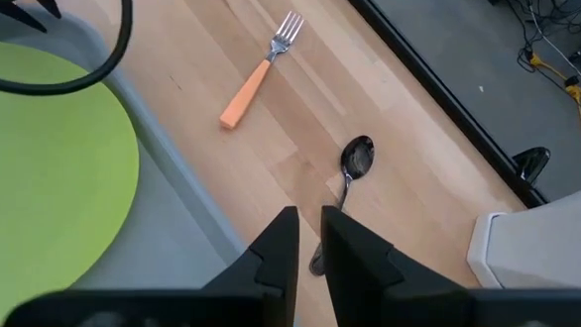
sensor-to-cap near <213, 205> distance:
not in the image
